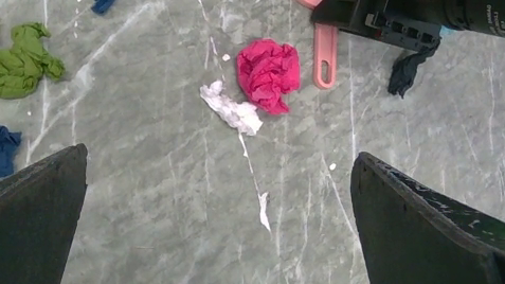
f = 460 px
- If the gripper swept sideways toward the handle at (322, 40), which of its sides, right or left, would the gripper reach first, as seen from the camera?
- left
- If the handle switched sides relative to the gripper, would it end up on the camera's left?
- yes
